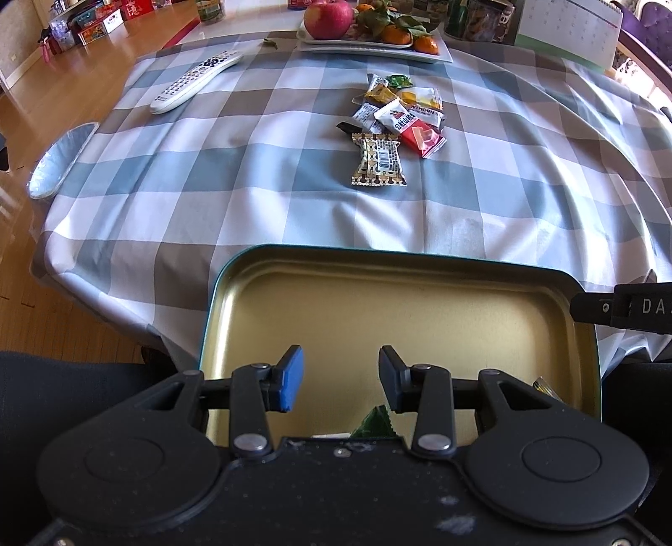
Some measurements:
Input: I'm wondering how far the green wrapper at x=371, y=421 is from the gold patterned packet at x=378, y=160. Answer in a sentence.
Output: The distance from the gold patterned packet at x=378, y=160 to the green wrapper at x=371, y=421 is 24 cm.
Input: I'm wondering how far the white remote at x=195, y=82 is from the apple at x=328, y=17. Answer in a sentence.
Output: The distance from the apple at x=328, y=17 to the white remote at x=195, y=82 is 22 cm.
Input: I'm wondering how far the surface at x=462, y=372 is from the white plate at x=376, y=47. Answer in a sentence.
Output: The distance from the white plate at x=376, y=47 to the surface at x=462, y=372 is 48 cm.
Input: I'm wondering how far the surface at x=612, y=303 is from the surface at x=418, y=260. Answer in a sentence.
Output: The distance from the surface at x=418, y=260 to the surface at x=612, y=303 is 14 cm.
Input: I'm wondering how far the surface at x=560, y=378 is from the surface at x=560, y=464. Answer in a sentence.
Output: The distance from the surface at x=560, y=464 to the surface at x=560, y=378 is 24 cm.
Input: I'm wondering how far the surface at x=547, y=299 is from the surface at x=263, y=286. Answer in a sentence.
Output: The distance from the surface at x=263, y=286 to the surface at x=547, y=299 is 25 cm.
Input: Which sits further from the lens, the apple at x=328, y=17 or the gold patterned packet at x=378, y=160? Answer in a sentence.
Output: Ranking the gold patterned packet at x=378, y=160 and the apple at x=328, y=17 by depth, the farther comes out as the apple.
